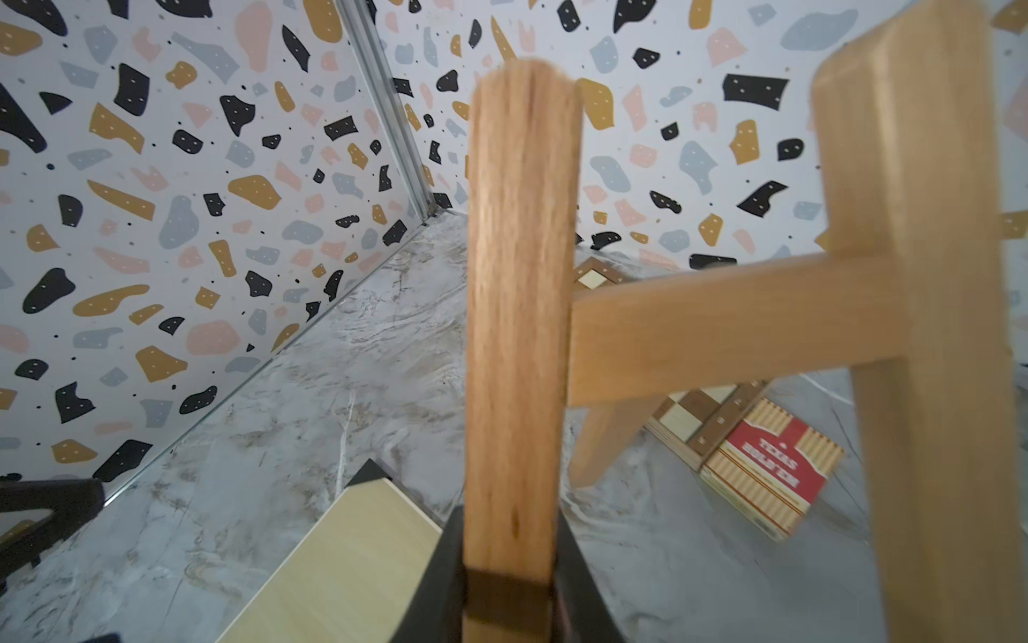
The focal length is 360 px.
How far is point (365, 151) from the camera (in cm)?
61.0
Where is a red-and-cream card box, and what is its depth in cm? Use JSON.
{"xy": [769, 467], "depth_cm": 29.1}
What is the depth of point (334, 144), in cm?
56.8
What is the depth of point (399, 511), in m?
0.341
